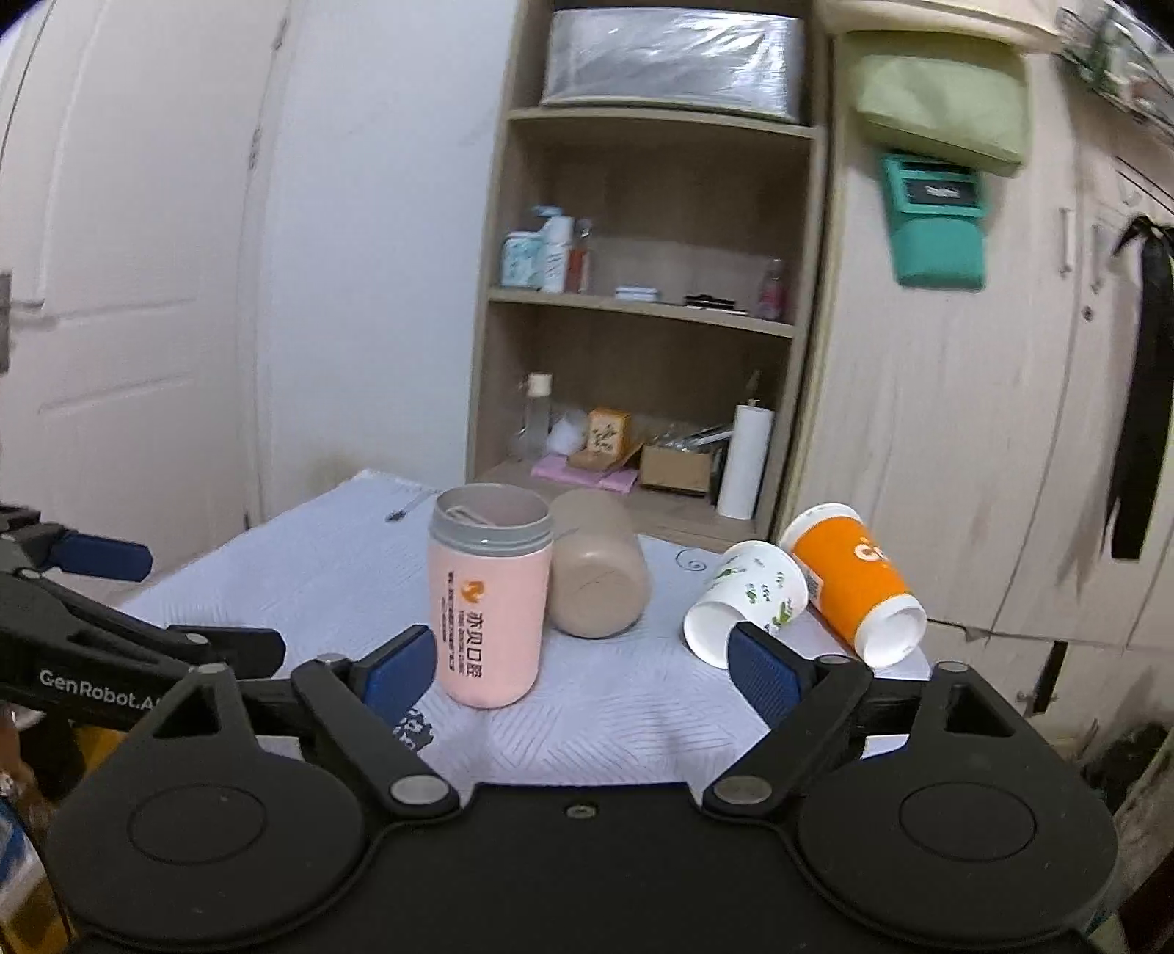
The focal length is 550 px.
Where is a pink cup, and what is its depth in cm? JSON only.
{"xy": [491, 531], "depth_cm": 24.1}
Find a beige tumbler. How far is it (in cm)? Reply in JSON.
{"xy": [601, 588], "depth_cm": 34.0}
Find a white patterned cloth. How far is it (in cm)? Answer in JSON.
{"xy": [621, 710], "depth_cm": 29.8}
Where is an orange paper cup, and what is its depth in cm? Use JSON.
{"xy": [858, 591], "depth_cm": 36.2}
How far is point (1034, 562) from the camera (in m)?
0.608
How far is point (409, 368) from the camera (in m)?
1.236
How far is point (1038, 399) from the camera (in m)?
0.543
